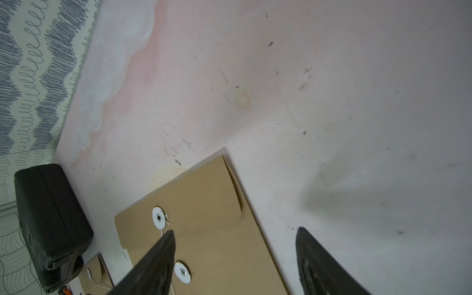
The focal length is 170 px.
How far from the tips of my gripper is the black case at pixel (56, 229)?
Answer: 39.3 cm
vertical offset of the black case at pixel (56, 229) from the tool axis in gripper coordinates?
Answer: down: 17.6 cm
